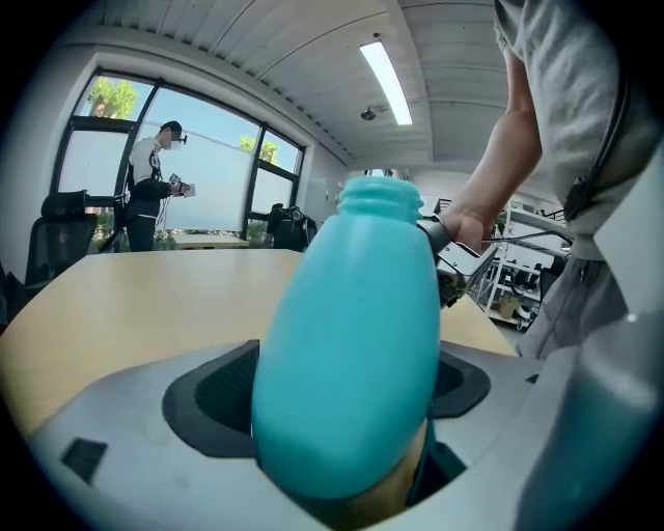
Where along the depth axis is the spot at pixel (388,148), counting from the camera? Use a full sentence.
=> Along the camera's viewing axis, the spot at pixel (388,148) is 109 inches out.
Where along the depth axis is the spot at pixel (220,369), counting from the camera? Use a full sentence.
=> Along the camera's viewing axis, the spot at pixel (220,369) is 4 inches out.
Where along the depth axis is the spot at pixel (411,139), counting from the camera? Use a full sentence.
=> Along the camera's viewing axis, the spot at pixel (411,139) is 89 inches out.
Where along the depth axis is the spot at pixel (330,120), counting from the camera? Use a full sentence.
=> Along the camera's viewing axis, the spot at pixel (330,120) is 86 inches out.
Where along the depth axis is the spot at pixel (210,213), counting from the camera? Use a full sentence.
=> Along the camera's viewing axis, the spot at pixel (210,213) is 71 inches out.
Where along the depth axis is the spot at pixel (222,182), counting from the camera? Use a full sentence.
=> Along the camera's viewing axis, the spot at pixel (222,182) is 71 inches out.
